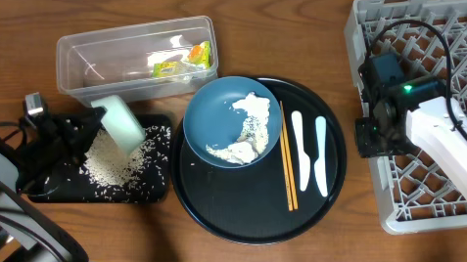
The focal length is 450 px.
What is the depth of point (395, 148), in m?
0.756
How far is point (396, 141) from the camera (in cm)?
71.3
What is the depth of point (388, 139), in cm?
70.6
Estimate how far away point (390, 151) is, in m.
0.755
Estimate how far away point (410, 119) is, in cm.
57.0
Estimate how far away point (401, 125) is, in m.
0.597
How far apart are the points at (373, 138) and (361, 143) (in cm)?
2.3
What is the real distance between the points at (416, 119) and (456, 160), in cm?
7.8
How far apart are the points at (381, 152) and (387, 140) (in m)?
0.048
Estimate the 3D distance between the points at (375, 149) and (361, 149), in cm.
2.3
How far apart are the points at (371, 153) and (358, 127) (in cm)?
5.0
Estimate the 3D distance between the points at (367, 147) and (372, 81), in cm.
12.5
